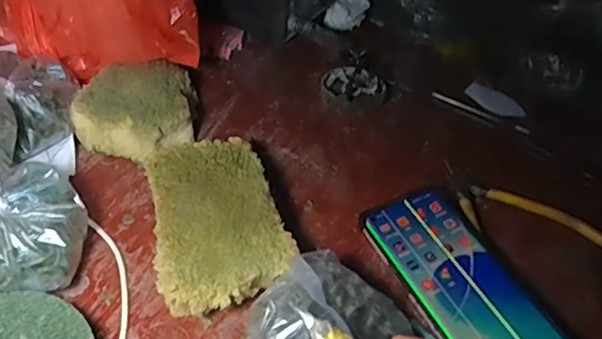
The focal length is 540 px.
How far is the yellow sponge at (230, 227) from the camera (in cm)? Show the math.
Endpoints: (188, 144), (239, 304)
True size: about 12.8 cm
Apparent size = sqrt((239 - 188)^2 + (304 - 144)^2) = 168 px
Distance from the camera = focal length * true size / apparent size = 540 * 12.8 / 168 = 41.1 cm
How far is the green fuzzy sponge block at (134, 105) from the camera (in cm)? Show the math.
Endpoints: (70, 111), (195, 111)
True size: about 11.4 cm
Apparent size = 195 - 70 = 125 px
Distance from the camera = focal length * true size / apparent size = 540 * 11.4 / 125 = 49.2 cm
